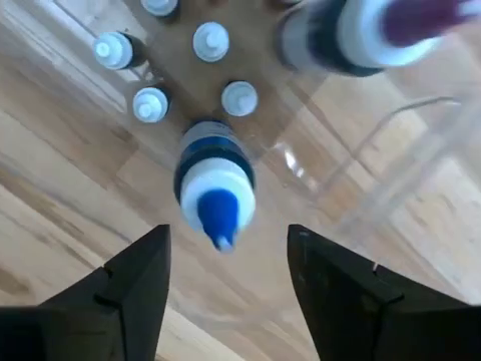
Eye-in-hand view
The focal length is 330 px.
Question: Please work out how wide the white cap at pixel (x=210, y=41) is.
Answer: Approx. 1.7 cm.

